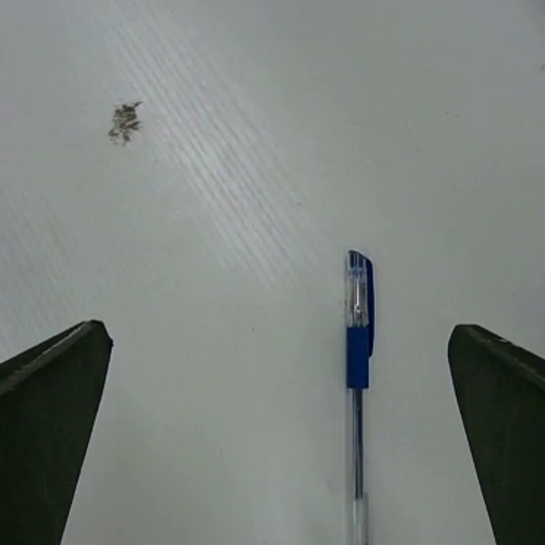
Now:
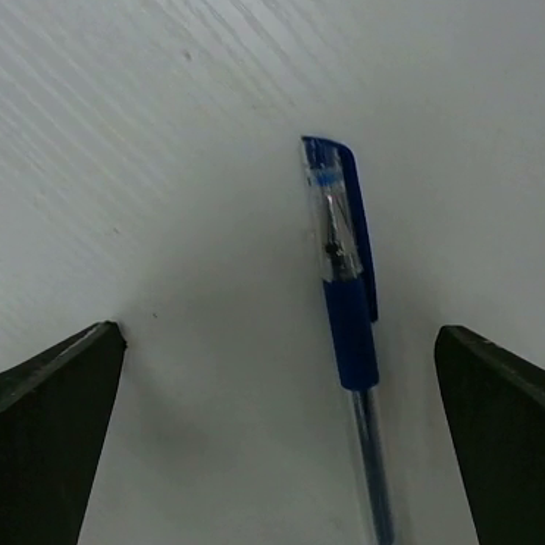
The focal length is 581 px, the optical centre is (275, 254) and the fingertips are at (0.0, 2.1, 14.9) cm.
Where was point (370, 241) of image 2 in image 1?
[374, 308]
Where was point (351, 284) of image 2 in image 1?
[362, 329]
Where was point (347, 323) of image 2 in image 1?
[356, 351]
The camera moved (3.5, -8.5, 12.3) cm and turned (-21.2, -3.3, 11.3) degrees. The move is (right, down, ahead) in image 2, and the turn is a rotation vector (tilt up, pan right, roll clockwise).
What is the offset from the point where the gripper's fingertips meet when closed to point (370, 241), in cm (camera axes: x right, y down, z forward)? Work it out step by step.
In image 1: (374, 308)
Lens distortion: small
With the camera's turn undone = (374, 308) rotated by (21.2, 3.3, -11.3) degrees = (401, 64)
Parallax in y = 64 − 241 = -177 px
Pixels from centre = 64 − 254 = -190 px
Depth = (focal length × move down − pixels from centre × move ahead) / parallax = (581 × (-8.5) − (-190) × 12.3) / (-177) = (-4938.5 − (-2337)) / (-177) = -2601.5 / (-177) = 14.7 cm
Right of the camera = (x − centre x) × depth / focal length = (370 − 275) × 14.7 / 581 = 2.4 cm
Down from the camera = (y − centre y) × depth / focal length = (241 − 254) × 14.7 / 581 = -0.3 cm
From the fingertips = (right, down, depth) − fingertips = (2.4, -0.3, 14.7) − (0.0, 2.1, 14.9) = (2.4, -2.4, -0.2) cm
Between the fingers? no
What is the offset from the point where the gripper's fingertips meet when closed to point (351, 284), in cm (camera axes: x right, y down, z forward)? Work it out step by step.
In image 1: (362, 329)
Lens distortion: small
With the camera's turn undone = (362, 329) rotated by (21.2, 3.3, -11.3) degrees = (391, 89)
Parallax in y = 89 − 284 = -195 px
Pixels from centre = 89 − 254 = -165 px
Depth = (focal length × move down − pixels from centre × move ahead) / parallax = (581 × (-8.5) − (-165) × 12.3) / (-195) = (-4938.5 − (-2029.5)) / (-195) = -2909 / (-195) = 14.9 cm
Right of the camera = (x − centre x) × depth / focal length = (351 − 275) × 14.9 / 581 = 1.9 cm
Down from the camera = (y − centre y) × depth / focal length = (284 − 254) × 14.9 / 581 = 0.8 cm
From the fingertips = (right, down, depth) − fingertips = (1.9, 0.8, 14.9) − (0.0, 2.1, 14.9) = (1.9, -1.3, 0.0) cm
Between the fingers? maybe
